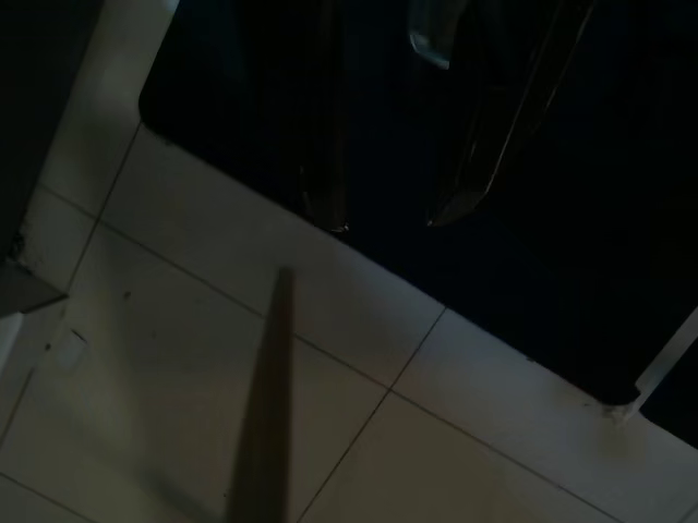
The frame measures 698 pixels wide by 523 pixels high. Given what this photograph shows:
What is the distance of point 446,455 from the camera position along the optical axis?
77.0 centimetres

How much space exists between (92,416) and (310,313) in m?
0.494

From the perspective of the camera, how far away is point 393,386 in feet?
2.462

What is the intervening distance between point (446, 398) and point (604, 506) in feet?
1.124

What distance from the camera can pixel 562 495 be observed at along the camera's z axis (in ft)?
2.491

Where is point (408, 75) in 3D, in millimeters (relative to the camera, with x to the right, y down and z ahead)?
(86, -283, 627)

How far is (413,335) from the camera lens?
28.49 inches

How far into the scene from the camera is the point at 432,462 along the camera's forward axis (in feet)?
2.546

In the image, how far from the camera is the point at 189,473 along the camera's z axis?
0.842 meters

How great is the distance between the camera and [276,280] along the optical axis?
72.4 cm

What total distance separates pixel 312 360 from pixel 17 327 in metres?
0.486

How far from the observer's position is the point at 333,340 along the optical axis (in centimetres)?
74.0

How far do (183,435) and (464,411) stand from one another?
1.726 ft

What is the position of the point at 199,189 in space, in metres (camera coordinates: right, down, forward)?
(-0.246, -0.133, 0.708)

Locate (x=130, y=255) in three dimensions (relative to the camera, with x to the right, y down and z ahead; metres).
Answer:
(-0.384, -0.025, 0.756)

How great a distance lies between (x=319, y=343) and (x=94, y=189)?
1.536ft

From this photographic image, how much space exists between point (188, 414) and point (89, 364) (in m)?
0.210

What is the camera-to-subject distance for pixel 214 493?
0.846m
